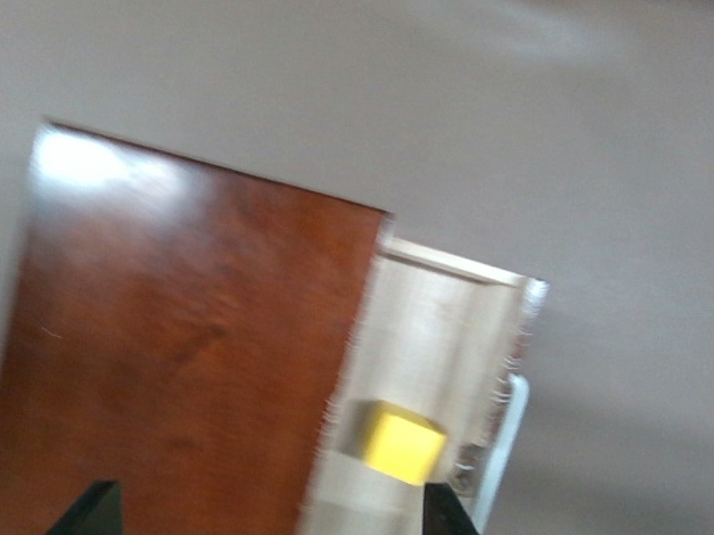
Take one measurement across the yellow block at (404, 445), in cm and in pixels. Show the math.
Physical size ≈ 7.0 cm
Opposite edges: (363, 428), (436, 459)
Size in pixels = sqrt((436 - 363)^2 + (459 - 428)^2) = 79 px
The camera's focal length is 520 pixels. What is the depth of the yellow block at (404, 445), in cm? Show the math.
Depth = focal length * physical size / size in pixels = 520 * 7.0 / 79 = 46.1 cm
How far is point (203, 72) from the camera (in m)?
0.566
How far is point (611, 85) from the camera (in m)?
0.561
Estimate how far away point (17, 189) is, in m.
0.583
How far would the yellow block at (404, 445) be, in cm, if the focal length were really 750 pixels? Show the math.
Depth = focal length * physical size / size in pixels = 750 * 7.0 / 79 = 66.5 cm
